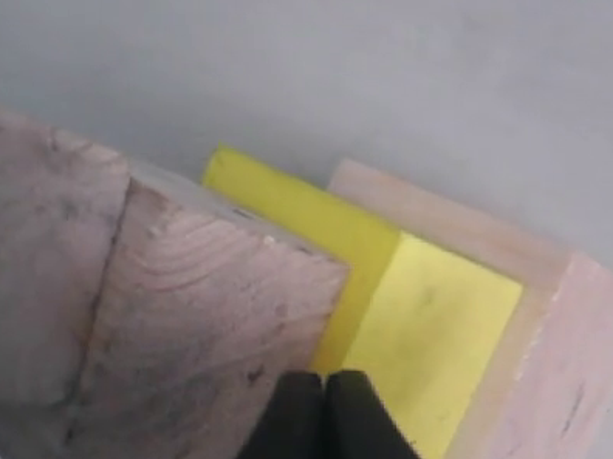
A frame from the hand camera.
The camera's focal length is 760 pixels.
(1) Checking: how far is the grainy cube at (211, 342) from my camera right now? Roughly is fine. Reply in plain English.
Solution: The z-distance from the camera to the grainy cube at (211, 342) is 13 centimeters.
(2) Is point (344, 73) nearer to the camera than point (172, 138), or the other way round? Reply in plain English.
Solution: When point (172, 138) and point (344, 73) are compared by distance to the camera, the closer is point (344, 73).
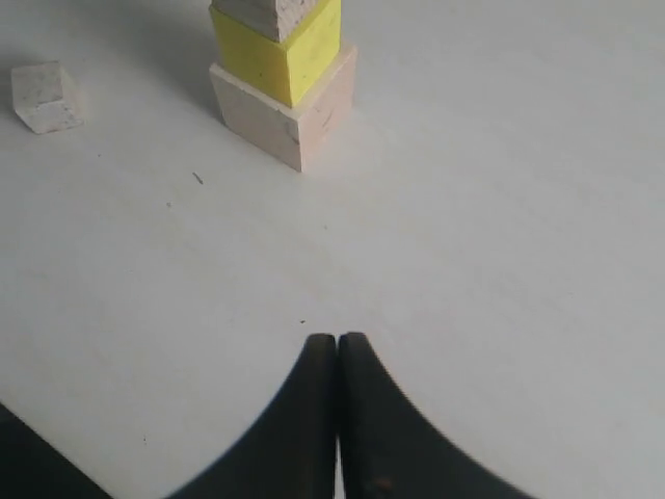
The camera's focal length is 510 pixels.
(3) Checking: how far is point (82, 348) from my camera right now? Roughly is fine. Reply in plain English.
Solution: The z-distance from the camera to point (82, 348) is 38 centimeters.
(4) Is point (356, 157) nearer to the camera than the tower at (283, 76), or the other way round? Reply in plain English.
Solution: When the tower at (283, 76) and point (356, 157) are compared by distance to the camera, the closer is the tower at (283, 76).
